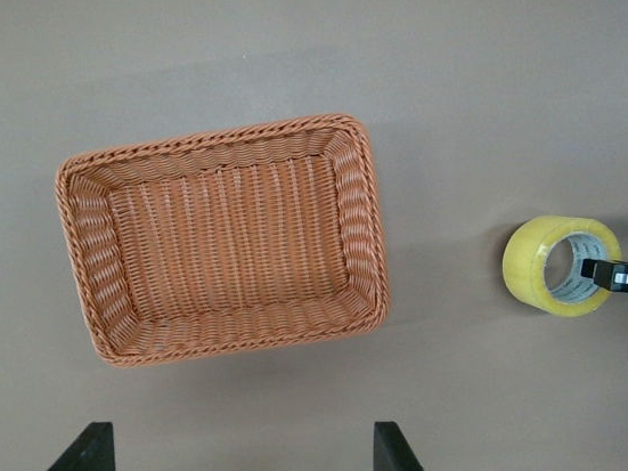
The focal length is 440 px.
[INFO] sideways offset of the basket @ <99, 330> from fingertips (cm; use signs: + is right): -18.6
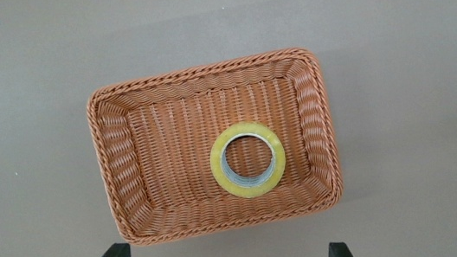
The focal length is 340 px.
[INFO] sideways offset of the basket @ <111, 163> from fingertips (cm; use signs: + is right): -19.8
